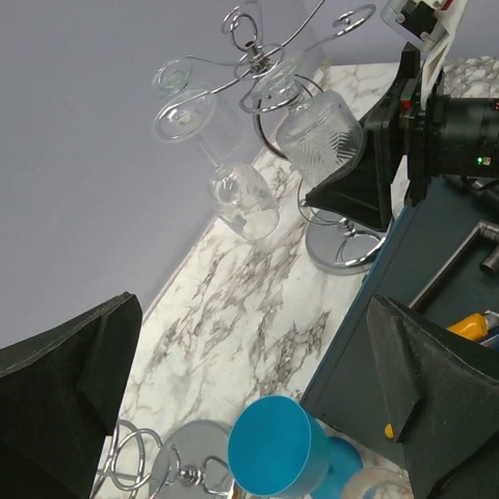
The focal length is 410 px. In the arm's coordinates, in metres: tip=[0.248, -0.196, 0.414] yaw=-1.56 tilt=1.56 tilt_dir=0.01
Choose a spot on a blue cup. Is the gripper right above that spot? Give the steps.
Blue cup: at (279, 449)
Spot straight below the gripper: (430, 486)
Error right in the picture: about -0.129 m
Error up in the picture: about 0.028 m
Picture right, in the arm's axes = (cos(yaw), sin(yaw)) = (cos(-1.56), sin(-1.56)) = (0.011, -1.000)
Picture up, in the arm's axes = (-sin(yaw), cos(yaw)) = (1.000, 0.011)
Move = error right * picture right + error up * picture up = -0.129 * (0.011, -1.000) + 0.028 * (1.000, 0.011) = (0.027, 0.129) m
Goal = tip + move = (0.248, -0.196) + (0.027, 0.129) = (0.275, -0.067) m
Distance to move = sqrt(0.027^2 + 0.129^2) = 0.132 m
Lined up (within 0.02 m)? 0.132 >= 0.02, so no
